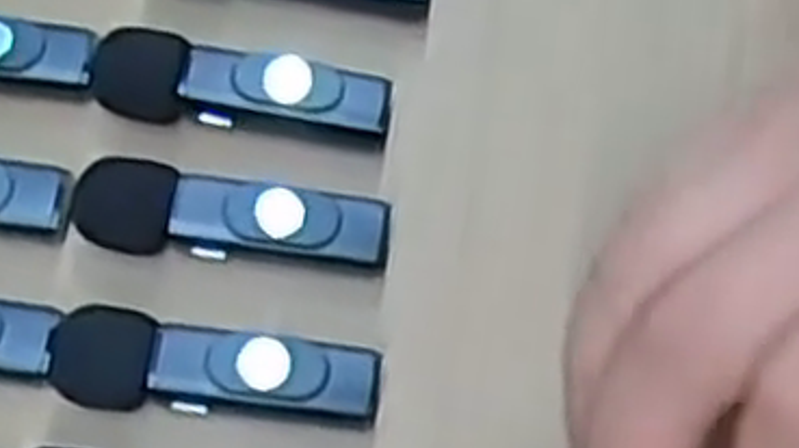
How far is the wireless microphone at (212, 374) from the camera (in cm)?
29.5
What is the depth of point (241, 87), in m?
0.316
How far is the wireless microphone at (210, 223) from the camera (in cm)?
30.9
